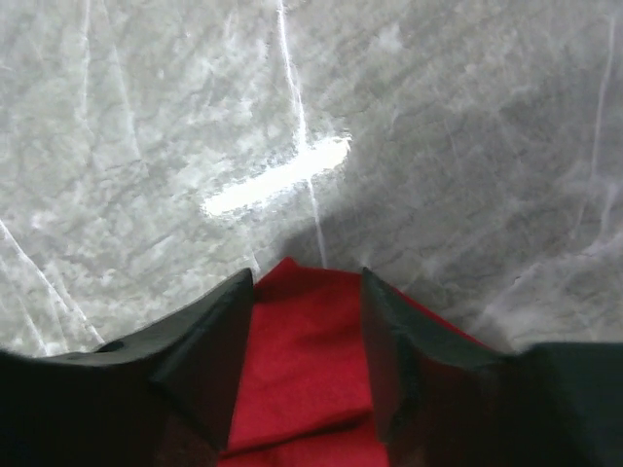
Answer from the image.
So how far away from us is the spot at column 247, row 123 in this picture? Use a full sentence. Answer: The spot at column 247, row 123 appears at a camera distance of 15 centimetres.
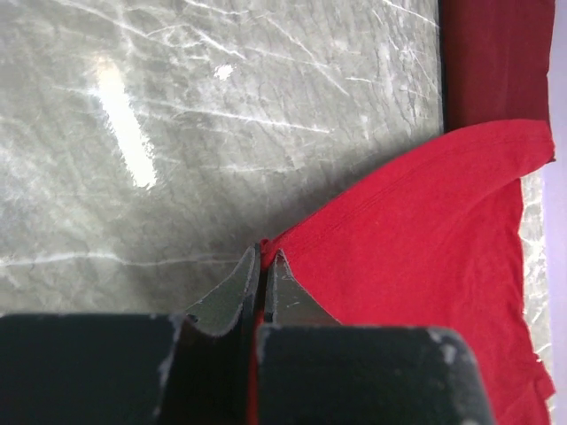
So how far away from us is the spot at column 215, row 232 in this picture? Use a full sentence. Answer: The spot at column 215, row 232 appears at a camera distance of 25 centimetres.
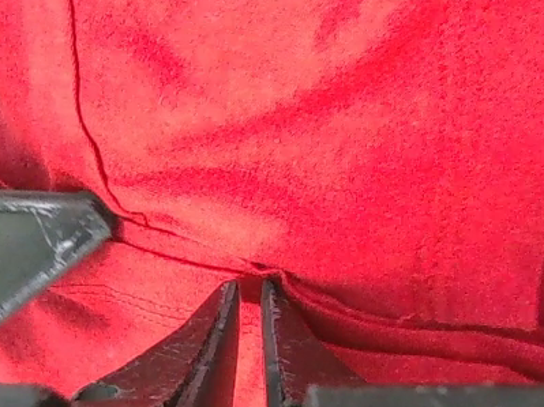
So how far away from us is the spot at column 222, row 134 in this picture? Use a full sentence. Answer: The spot at column 222, row 134 appears at a camera distance of 14 centimetres.
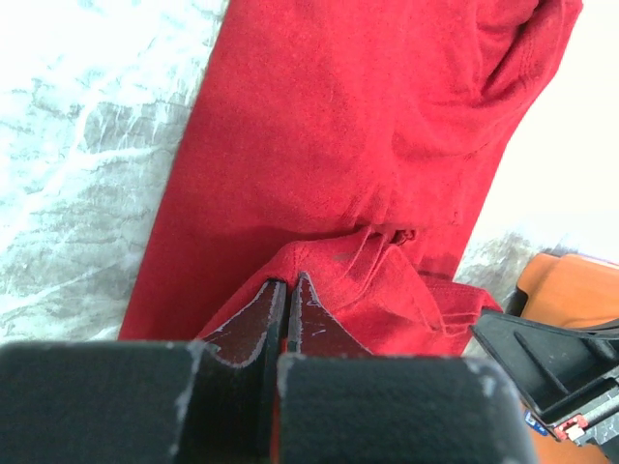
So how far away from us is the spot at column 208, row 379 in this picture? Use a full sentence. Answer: The spot at column 208, row 379 appears at a camera distance of 4 centimetres.
